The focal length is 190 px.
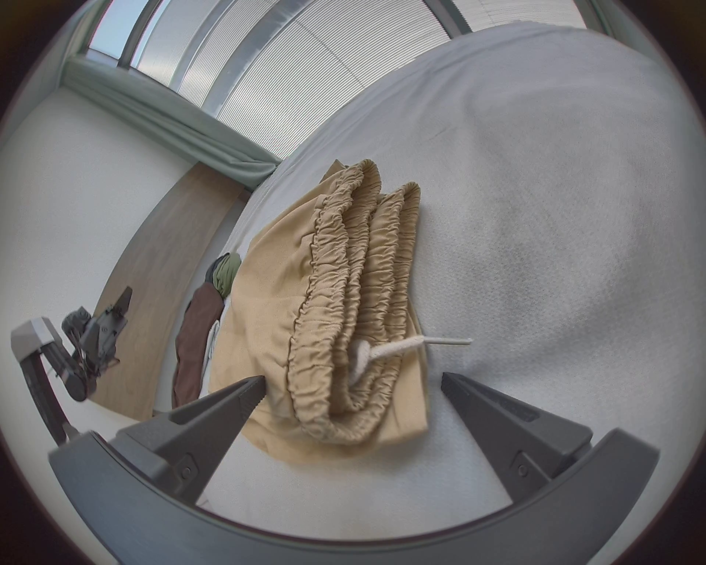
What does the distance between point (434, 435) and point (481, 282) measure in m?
0.067

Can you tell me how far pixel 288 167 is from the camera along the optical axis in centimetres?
64.5

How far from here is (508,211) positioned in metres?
0.073

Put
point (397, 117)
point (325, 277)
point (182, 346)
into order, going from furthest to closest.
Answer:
point (182, 346), point (397, 117), point (325, 277)

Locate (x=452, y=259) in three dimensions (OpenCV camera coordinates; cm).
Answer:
(4.9, -1.2, 8.7)

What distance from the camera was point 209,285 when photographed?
18.17 inches

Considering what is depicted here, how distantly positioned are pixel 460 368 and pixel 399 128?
25.0 centimetres

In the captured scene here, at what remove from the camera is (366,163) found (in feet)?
0.389

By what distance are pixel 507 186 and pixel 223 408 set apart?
0.539ft

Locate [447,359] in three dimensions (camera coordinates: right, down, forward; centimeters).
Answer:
(4.0, 3.2, 7.1)

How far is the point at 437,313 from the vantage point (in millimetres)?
82

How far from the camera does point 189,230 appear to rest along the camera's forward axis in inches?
32.99

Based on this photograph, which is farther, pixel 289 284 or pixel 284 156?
pixel 284 156

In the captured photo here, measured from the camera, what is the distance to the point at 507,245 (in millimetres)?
70

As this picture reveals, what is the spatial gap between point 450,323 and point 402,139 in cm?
19.4

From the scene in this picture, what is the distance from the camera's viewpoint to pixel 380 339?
8.7 centimetres

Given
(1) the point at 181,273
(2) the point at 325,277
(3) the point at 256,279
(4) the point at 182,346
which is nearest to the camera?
(2) the point at 325,277

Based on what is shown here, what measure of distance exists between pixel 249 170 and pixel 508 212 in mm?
1372

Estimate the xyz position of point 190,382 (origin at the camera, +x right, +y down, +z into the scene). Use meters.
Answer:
(-0.373, 0.228, 0.325)

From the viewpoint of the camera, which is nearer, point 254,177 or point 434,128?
point 434,128

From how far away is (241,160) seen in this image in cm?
97.2

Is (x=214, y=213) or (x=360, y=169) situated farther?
(x=214, y=213)

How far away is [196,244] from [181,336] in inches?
27.20
